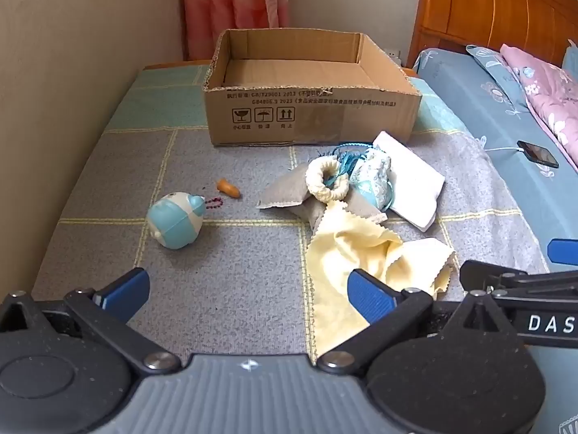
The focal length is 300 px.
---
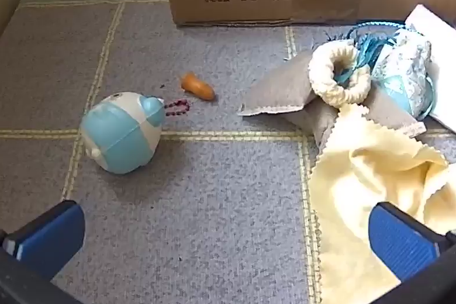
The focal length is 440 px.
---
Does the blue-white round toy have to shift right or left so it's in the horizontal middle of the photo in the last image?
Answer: right
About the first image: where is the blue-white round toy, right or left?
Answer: left
